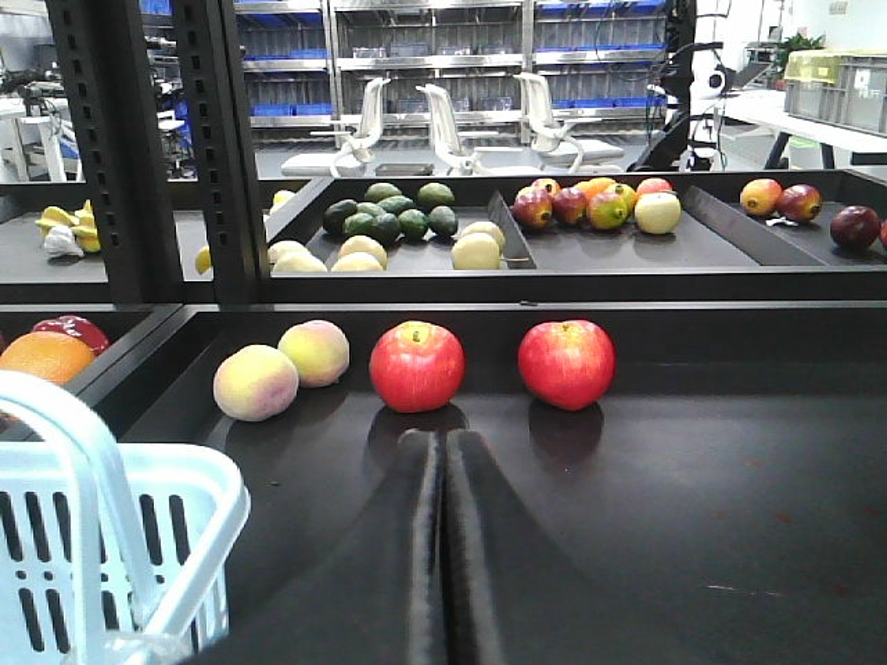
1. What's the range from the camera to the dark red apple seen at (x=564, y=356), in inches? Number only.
26.6
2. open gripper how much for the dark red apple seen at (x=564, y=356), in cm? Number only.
9.6
